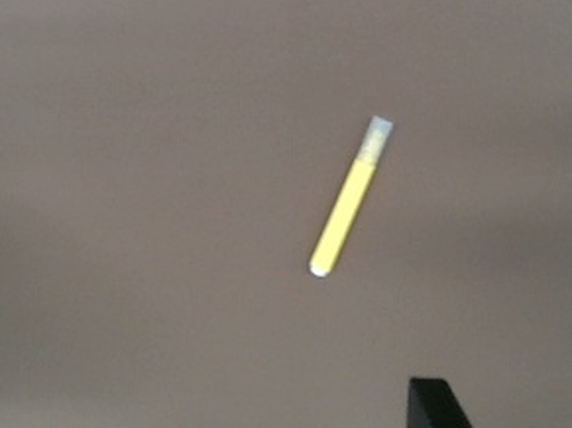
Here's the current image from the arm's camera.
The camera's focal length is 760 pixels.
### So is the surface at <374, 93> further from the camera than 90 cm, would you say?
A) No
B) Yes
A)

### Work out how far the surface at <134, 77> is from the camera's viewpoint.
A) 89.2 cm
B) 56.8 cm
B)

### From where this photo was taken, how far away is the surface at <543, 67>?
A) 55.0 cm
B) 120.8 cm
A)

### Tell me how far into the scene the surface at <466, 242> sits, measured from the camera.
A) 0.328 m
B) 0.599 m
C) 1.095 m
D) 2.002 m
B)

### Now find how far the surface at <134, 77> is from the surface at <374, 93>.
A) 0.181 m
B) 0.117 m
A)

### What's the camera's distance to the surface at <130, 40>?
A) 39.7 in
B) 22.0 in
B)

